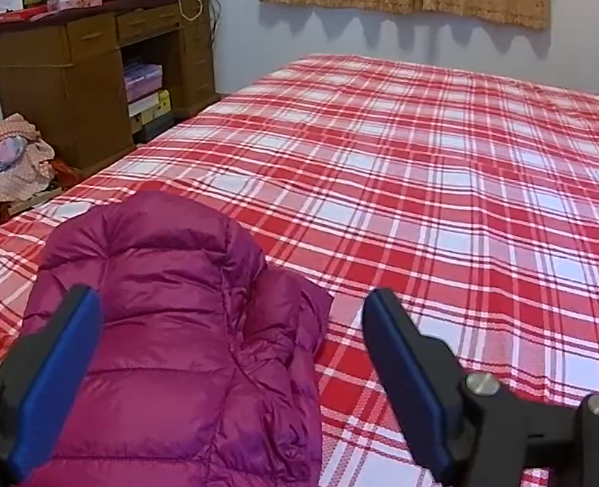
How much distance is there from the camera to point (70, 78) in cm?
148.3

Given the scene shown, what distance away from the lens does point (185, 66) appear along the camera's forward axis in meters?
2.18

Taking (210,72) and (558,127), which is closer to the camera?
(558,127)

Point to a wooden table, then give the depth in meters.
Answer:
(93,73), 1.577 meters

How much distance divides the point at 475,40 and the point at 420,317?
1971 millimetres

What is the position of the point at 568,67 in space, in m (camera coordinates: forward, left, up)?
(1.816, -1.368, 0.782)

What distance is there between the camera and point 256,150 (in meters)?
0.74

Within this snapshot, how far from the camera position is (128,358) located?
0.923 ft

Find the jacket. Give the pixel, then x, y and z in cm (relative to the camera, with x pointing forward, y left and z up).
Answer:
(181,382), at (26.8, 7.0, -8.9)

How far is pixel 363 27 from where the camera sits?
2091 mm

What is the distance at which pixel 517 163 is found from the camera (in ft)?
2.40

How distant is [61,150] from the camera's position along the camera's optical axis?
1.68 m

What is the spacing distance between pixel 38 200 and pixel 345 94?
4.206ft

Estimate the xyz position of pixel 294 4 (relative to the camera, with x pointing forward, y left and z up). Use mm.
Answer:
(2069, -6, 1208)

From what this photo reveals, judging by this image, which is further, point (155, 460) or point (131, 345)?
point (131, 345)

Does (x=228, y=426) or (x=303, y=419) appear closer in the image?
(x=228, y=426)

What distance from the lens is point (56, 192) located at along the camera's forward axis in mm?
1634

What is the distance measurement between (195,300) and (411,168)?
0.48 m

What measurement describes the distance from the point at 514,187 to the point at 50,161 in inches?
67.41
